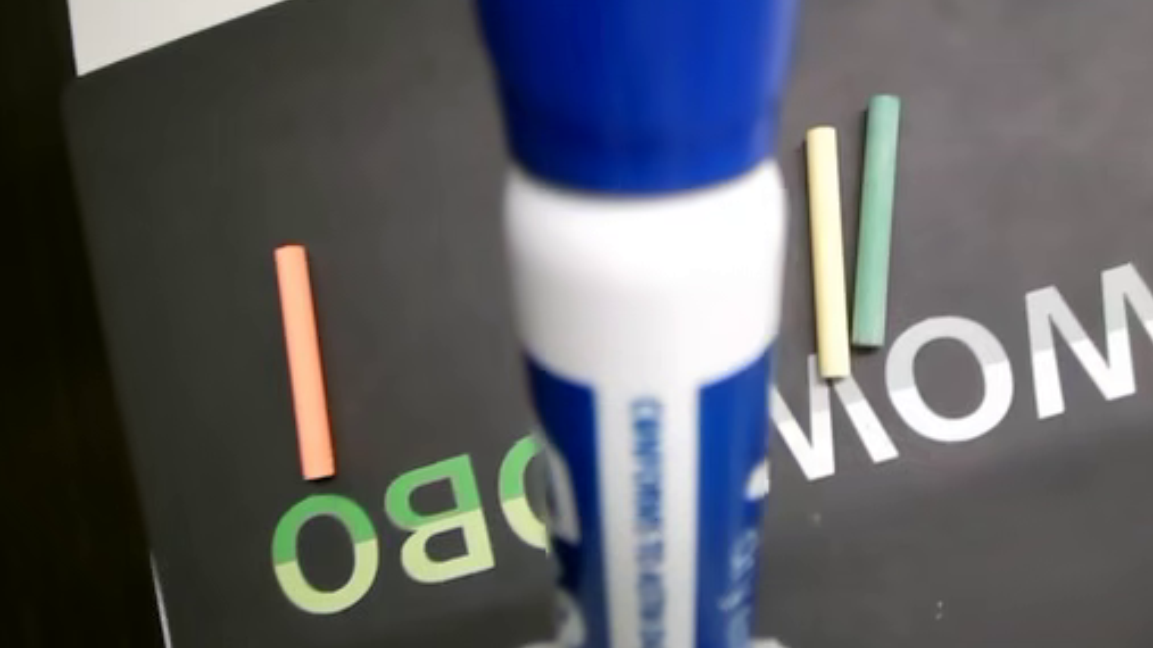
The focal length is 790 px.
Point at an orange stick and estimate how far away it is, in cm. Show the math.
Location: (299, 321)
Opposite edges: (289, 245), (320, 478)
Size in pixels = √((320 − 289)² + (478 − 245)²) = 235 px
Real size ≈ 8.1 cm
Distance = focal length × real size / size in pixels = 790 × 8.1 / 235 = 27.2 cm
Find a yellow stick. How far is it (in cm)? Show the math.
Location: (824, 217)
Opposite edges: (819, 128), (835, 377)
Size in pixels = √((835 − 819)² + (377 − 128)²) = 250 px
Real size ≈ 8.0 cm
Distance = focal length × real size / size in pixels = 790 × 8.0 / 250 = 25.3 cm
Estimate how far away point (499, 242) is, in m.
0.274
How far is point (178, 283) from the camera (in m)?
0.287
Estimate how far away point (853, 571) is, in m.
0.252
